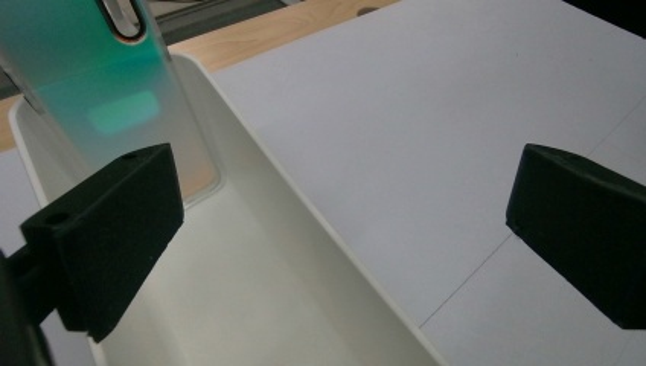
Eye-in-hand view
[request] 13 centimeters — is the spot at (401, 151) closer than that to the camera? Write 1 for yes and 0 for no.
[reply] 0
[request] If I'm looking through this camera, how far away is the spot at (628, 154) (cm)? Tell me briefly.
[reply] The spot at (628, 154) sits 31.6 centimeters from the camera.
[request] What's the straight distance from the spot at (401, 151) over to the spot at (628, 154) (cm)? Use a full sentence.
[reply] A straight line from the spot at (401, 151) to the spot at (628, 154) would be 22.4 centimeters long.
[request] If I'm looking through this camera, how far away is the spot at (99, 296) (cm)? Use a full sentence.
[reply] Measured from the camera, the spot at (99, 296) is 6.1 centimeters away.
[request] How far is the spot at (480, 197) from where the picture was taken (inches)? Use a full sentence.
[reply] The spot at (480, 197) appears at a camera distance of 10.8 inches.
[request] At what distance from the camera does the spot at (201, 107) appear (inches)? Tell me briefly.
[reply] The spot at (201, 107) is at a depth of 8.7 inches.
